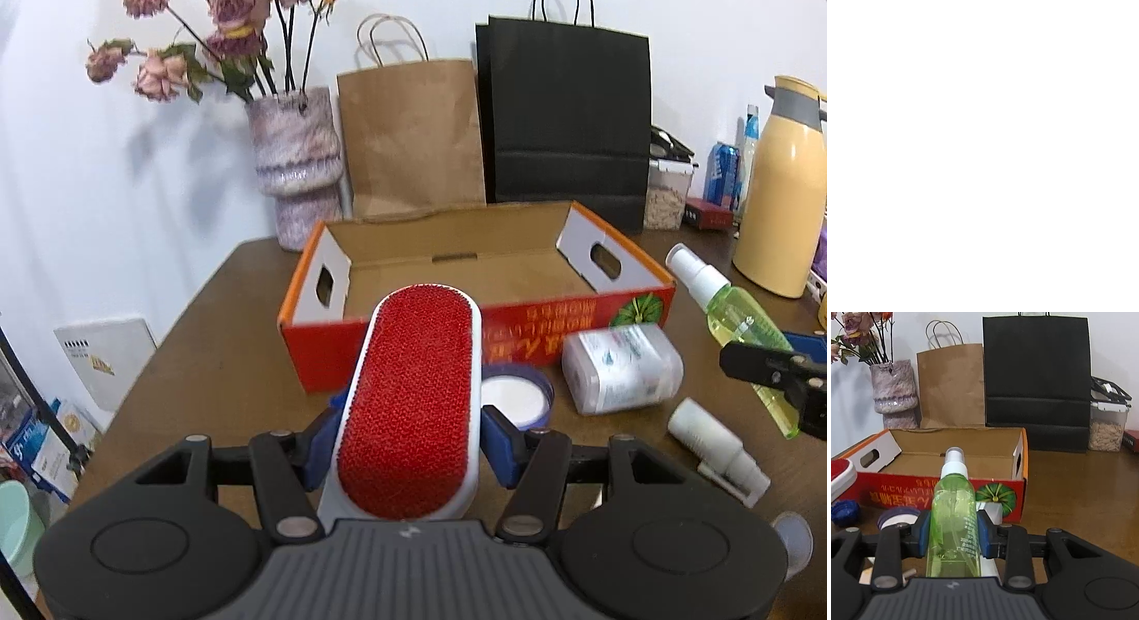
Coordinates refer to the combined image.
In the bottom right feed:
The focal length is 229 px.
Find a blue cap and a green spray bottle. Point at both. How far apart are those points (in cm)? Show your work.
Blue cap: pixel (843, 510), depth ~ 33.1 cm
Green spray bottle: pixel (954, 515), depth ~ 12.4 cm
Difference in the image plane ~ 18.4 cm
Depth difference = 33.1 - 12.4 = 20.7 cm
Total distance = sqrt(difference in the image plane**2 + depth difference**2) = sqrt(18.4**2 + 20.7**2) = 27.7 cm
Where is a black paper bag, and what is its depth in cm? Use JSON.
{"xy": [1038, 372], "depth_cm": 46.4}
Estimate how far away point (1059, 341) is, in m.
0.418
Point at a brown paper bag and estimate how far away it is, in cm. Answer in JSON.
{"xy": [951, 386], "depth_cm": 58.9}
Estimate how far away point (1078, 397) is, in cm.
44.9
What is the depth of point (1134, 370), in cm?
45.3
